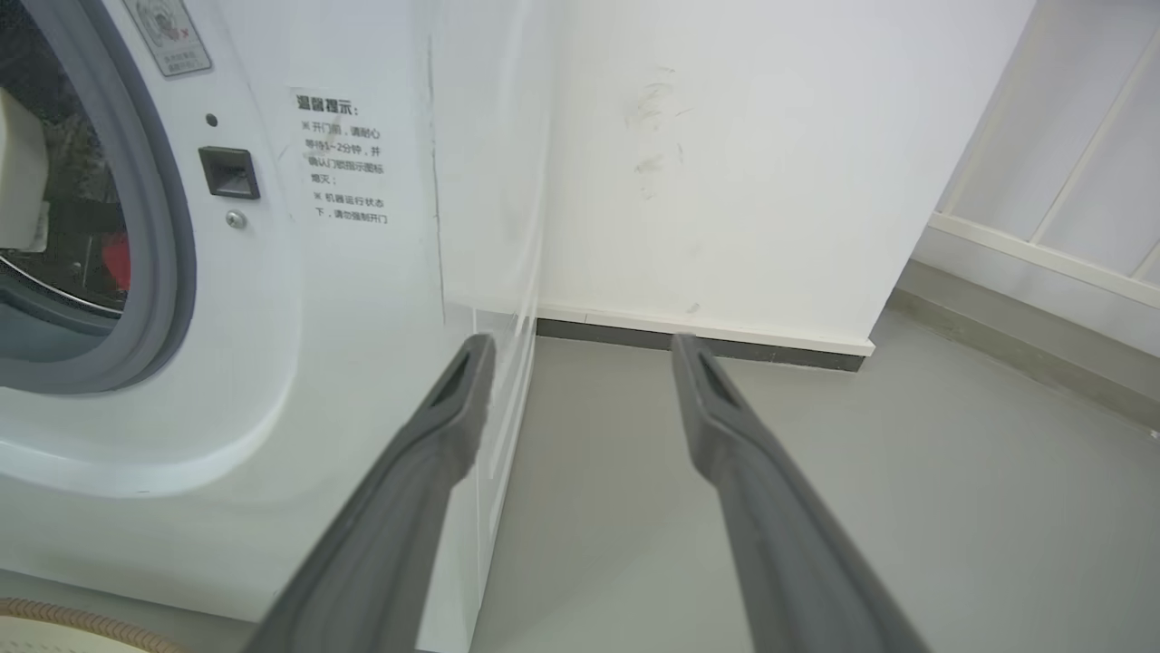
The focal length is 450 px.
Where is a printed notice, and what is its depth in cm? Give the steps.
Pixel: (340, 139)
Edge pixels: (335, 94), (344, 220)
Apparent size = √((344 - 335)² + (220 - 94)²) = 126 px
Physical size ≈ 4.7 cm
Distance from the camera = focal length × physical size / apparent size = 450 × 4.7 / 126 = 16.8 cm
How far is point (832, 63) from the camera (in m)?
0.638
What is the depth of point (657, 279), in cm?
85.0
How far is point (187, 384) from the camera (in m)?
0.273
